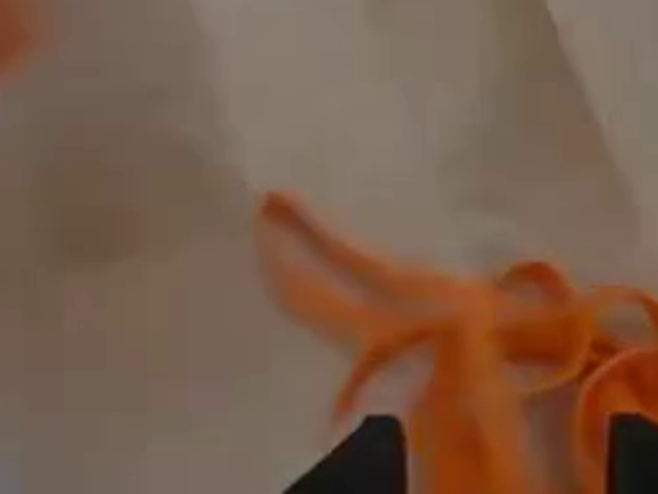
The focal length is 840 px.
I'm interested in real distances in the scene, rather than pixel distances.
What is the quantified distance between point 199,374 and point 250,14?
0.090 meters

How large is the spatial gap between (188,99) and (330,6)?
43 mm

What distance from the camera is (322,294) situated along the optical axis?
178mm

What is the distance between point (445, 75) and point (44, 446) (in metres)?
0.120

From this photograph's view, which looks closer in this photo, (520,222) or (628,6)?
(520,222)

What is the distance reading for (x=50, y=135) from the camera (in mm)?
193

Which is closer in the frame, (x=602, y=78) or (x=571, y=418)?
(x=571, y=418)

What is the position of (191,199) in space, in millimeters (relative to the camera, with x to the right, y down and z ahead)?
(-29, -10, 187)

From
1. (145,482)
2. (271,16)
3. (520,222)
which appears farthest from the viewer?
(271,16)

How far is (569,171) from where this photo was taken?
0.192 metres

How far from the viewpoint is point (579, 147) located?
0.194 metres

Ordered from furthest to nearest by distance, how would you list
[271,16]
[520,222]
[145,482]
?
[271,16]
[520,222]
[145,482]

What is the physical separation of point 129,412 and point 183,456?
1.4cm

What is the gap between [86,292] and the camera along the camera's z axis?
17.8 cm

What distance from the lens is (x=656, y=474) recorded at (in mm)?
82

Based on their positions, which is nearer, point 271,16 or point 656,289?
point 656,289

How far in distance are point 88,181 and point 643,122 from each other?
0.129 m

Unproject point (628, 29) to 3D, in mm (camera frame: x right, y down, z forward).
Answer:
(77, -56, 210)

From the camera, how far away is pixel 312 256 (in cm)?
18.2

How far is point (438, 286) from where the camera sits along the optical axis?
0.579 ft

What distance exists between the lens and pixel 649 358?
0.166m

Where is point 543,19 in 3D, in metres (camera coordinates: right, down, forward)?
(0.055, -0.058, 0.210)

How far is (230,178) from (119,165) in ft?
0.078
